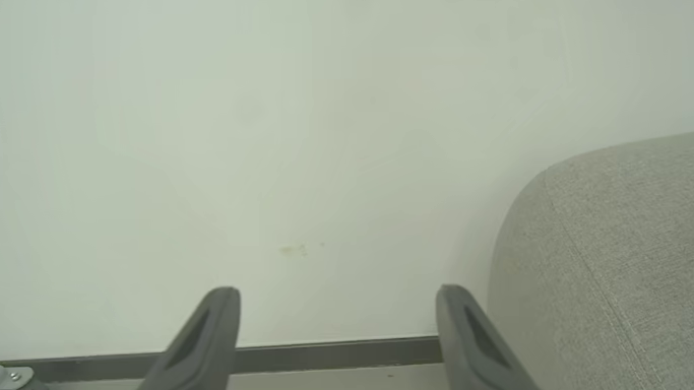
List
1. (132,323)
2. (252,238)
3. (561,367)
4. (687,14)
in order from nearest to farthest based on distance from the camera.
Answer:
(561,367) → (687,14) → (252,238) → (132,323)

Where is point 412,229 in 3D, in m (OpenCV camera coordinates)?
(0.079, 0.041, 0.600)

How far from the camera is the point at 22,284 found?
70.2cm

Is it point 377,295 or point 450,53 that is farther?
point 377,295

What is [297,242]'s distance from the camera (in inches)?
24.58

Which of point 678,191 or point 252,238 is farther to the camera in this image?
point 252,238

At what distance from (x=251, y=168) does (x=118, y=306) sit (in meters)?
0.311

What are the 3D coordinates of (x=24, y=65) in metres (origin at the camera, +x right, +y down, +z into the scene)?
(-0.344, -0.137, 0.563)

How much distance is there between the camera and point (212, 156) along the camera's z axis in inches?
23.11

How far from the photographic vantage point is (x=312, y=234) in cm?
61.8

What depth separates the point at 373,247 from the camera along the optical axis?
2.026 feet

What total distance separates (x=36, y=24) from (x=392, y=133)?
38.2cm

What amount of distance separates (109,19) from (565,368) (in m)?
0.526

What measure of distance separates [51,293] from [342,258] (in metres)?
0.431

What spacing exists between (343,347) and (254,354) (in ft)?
0.448

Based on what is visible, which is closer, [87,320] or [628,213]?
[628,213]

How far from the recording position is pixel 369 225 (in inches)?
23.82

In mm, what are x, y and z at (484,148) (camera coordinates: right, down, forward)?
(148, -49, 548)

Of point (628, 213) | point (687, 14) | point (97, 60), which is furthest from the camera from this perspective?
point (97, 60)

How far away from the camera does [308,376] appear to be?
27.92 inches

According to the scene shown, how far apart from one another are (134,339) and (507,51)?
634 millimetres

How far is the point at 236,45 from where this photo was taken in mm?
531

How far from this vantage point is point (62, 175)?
617mm
